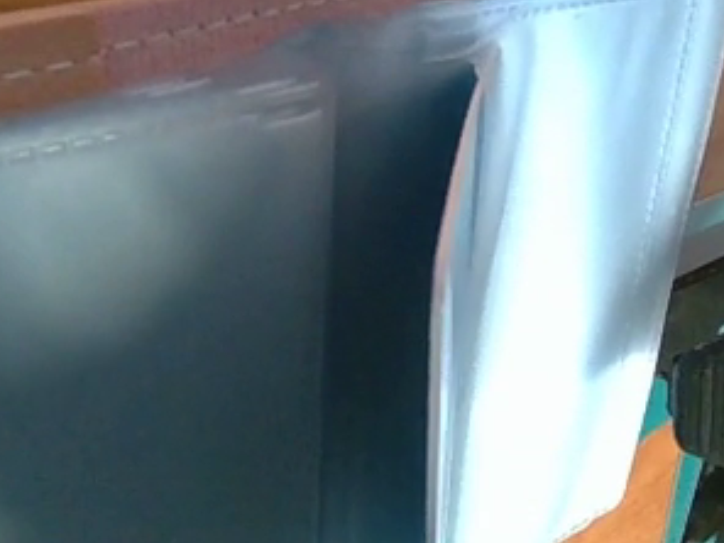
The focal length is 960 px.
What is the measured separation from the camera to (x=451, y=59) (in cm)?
10.2

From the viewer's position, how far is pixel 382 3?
0.312 ft

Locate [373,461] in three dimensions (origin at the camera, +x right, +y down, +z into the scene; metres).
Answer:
(0.001, 0.023, 0.118)

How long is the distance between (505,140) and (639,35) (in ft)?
0.09

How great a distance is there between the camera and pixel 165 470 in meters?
0.09

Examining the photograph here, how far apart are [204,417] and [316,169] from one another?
2.6cm

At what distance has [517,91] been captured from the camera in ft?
0.36

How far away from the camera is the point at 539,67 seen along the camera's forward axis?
0.11 m

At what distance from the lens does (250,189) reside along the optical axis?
8.8 centimetres

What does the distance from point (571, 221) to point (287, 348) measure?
0.05 metres

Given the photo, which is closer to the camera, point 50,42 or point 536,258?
point 50,42

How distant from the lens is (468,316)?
0.394ft

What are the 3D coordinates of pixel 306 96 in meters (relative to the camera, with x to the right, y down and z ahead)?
(-0.005, -0.016, 0.090)

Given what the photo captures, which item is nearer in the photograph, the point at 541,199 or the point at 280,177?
the point at 280,177

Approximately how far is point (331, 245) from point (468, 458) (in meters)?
0.05

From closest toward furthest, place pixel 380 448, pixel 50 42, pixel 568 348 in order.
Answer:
1. pixel 50 42
2. pixel 380 448
3. pixel 568 348

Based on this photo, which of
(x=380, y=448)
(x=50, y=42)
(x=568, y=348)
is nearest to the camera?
(x=50, y=42)

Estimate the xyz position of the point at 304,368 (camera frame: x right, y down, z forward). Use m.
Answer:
(-0.006, 0.010, 0.103)

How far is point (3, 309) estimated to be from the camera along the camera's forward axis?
0.08m

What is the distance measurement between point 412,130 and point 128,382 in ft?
0.13

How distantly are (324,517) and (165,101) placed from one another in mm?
58

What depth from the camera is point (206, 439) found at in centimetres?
9.6

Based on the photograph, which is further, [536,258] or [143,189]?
[536,258]
